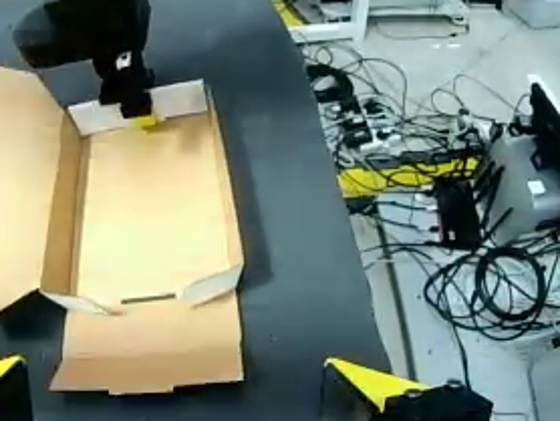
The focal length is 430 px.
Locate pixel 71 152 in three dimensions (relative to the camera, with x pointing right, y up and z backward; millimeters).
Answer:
(-192, 56, -359)

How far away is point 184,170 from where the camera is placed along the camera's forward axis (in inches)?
14.83

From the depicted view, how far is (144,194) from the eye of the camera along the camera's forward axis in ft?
1.189

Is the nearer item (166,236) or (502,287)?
(166,236)

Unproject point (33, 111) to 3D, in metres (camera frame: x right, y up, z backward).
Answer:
(-0.221, 0.093, -0.333)

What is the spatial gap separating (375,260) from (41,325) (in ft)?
3.006

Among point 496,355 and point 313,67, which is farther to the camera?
point 313,67

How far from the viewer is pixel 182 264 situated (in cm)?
32.8

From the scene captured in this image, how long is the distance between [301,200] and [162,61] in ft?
0.810

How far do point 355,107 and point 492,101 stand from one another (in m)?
0.656

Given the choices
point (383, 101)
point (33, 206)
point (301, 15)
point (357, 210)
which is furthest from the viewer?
point (301, 15)

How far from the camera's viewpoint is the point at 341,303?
31.9 centimetres

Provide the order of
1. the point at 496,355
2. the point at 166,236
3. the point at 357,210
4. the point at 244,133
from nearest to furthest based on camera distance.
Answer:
the point at 166,236, the point at 244,133, the point at 496,355, the point at 357,210

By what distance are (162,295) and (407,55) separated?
66.54 inches

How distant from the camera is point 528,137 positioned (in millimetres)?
1018

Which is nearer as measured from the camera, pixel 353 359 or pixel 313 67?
pixel 353 359

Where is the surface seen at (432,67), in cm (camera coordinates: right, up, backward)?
(67.0, 58.9, -166.2)

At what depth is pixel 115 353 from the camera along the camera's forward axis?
286 millimetres

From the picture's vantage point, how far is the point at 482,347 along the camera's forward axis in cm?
94.4

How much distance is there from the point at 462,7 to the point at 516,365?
164.6 cm

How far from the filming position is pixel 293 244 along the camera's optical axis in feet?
1.129

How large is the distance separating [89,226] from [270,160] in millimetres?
174

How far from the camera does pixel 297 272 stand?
331 millimetres
